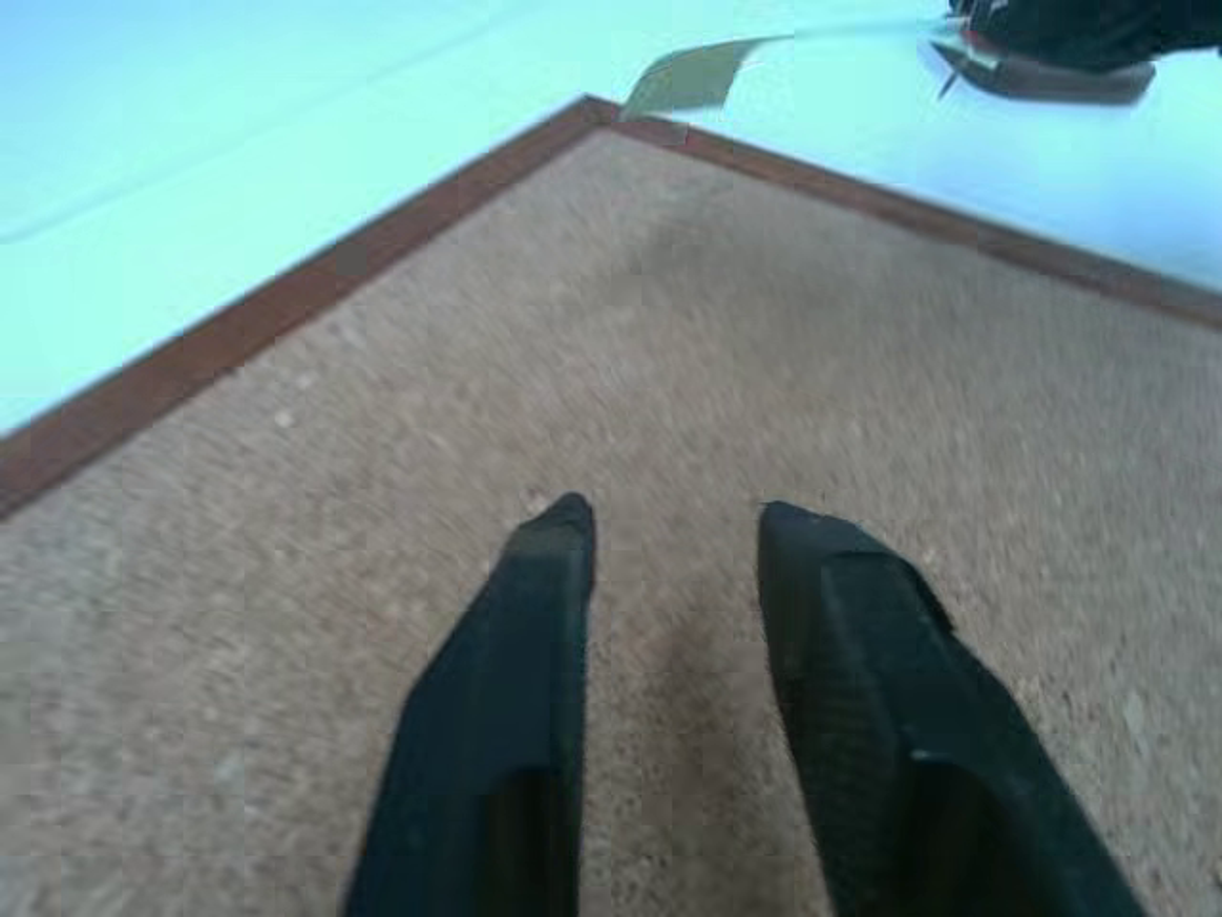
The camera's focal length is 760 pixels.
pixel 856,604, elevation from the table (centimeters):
5
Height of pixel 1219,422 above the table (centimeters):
0
